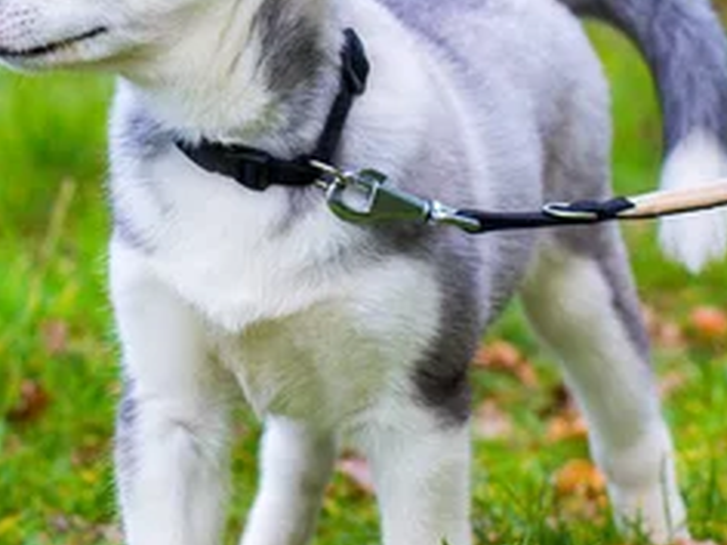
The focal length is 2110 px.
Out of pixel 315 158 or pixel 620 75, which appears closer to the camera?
pixel 315 158

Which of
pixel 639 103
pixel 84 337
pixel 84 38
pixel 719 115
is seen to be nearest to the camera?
pixel 84 38

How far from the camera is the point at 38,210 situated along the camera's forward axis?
17.5 feet

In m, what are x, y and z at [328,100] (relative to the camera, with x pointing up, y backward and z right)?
(0.26, -3.22, -0.05)

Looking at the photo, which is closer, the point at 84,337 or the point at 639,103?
the point at 84,337

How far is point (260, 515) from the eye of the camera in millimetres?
3835

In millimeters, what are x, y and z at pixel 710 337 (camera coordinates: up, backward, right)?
(-155, -5257, 837)

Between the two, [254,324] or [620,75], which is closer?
[254,324]

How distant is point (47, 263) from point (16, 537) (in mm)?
935

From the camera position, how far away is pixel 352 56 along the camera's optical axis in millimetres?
3247

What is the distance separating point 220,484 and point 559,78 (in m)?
1.00

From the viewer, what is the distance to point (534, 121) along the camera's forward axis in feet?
12.2

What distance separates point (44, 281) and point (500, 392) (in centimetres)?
111

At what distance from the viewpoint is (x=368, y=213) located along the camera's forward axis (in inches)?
123

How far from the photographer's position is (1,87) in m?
5.99

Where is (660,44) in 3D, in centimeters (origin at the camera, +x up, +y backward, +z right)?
(41, -388, 54)

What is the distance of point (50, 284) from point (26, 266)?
115 millimetres

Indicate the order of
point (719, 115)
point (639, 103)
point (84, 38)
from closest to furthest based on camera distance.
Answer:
point (84, 38) → point (719, 115) → point (639, 103)

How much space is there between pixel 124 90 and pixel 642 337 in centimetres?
119

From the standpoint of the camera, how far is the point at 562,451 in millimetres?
4629

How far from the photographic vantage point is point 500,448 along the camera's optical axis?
4.61 metres

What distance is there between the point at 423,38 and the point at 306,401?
69cm

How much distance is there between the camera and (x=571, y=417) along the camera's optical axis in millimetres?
4886
